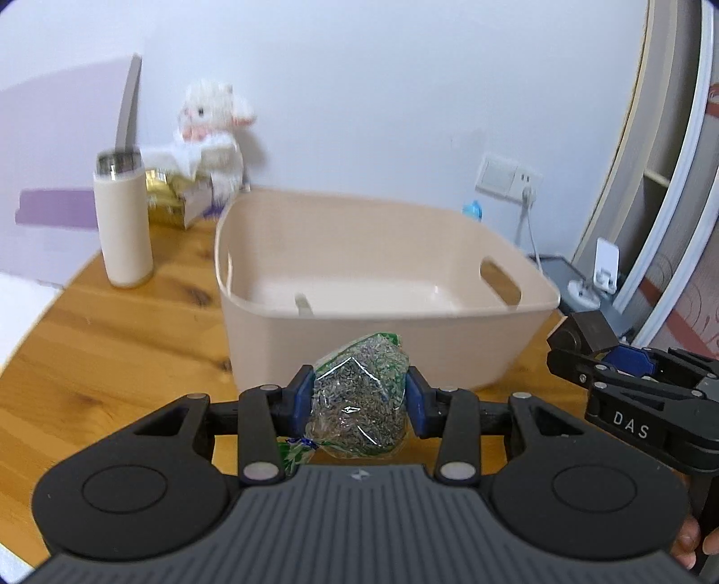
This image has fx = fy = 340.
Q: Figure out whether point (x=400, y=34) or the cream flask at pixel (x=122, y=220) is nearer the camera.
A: cream flask at pixel (x=122, y=220)
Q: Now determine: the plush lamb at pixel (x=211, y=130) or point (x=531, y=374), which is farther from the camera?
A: plush lamb at pixel (x=211, y=130)
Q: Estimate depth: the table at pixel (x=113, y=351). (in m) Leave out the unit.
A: 0.258
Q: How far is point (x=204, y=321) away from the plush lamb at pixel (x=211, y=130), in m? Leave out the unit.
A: 0.378
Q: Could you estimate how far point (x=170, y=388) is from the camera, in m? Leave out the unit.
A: 0.249
